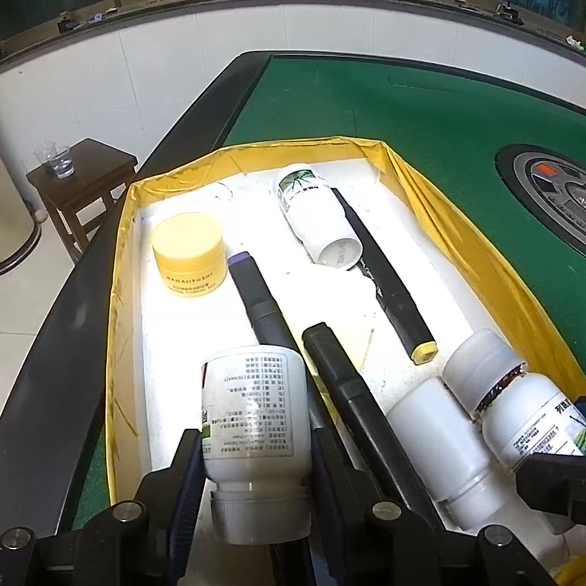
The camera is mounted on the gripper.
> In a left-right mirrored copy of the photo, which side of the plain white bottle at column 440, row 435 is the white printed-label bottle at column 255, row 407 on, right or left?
right
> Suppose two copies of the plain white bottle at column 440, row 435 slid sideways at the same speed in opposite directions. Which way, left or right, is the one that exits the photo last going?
left
